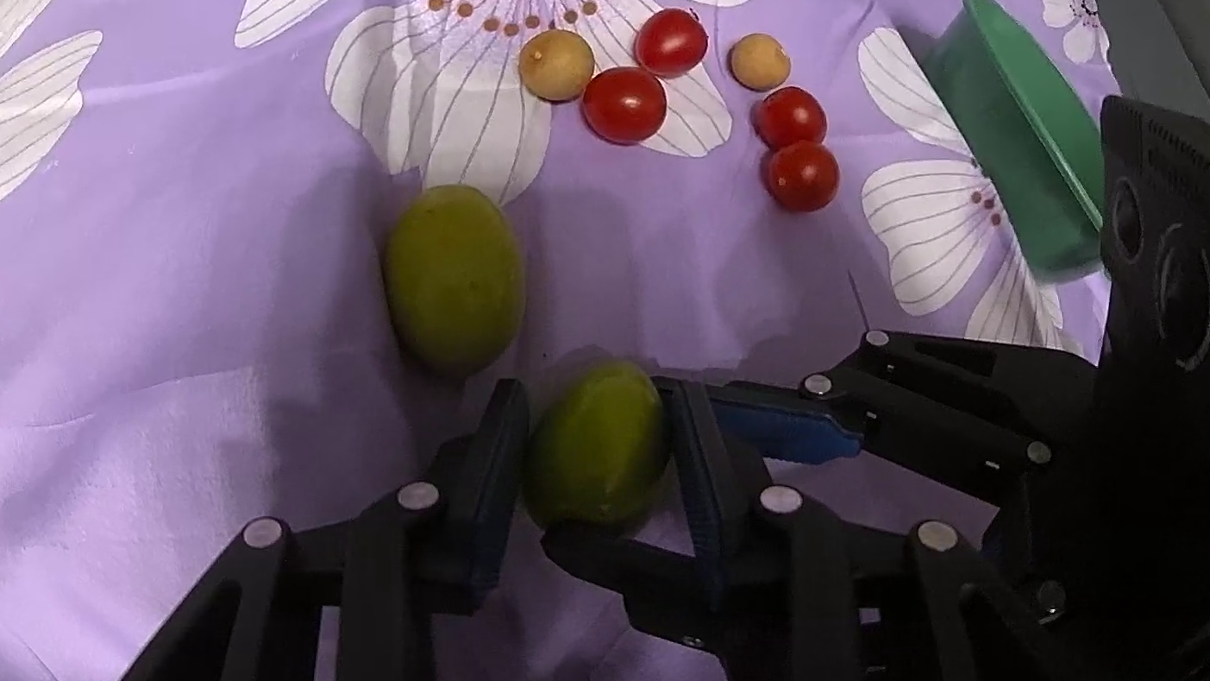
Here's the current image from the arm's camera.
Q: What's the grasp width for the red tomato at (x=622, y=104) (mm)? Leave out the unit.
A: 28
Q: Which of these is closer to the viewer: the green bowl at (x=1034, y=139) or the purple flowered cloth at (x=248, y=3)?
A: purple flowered cloth
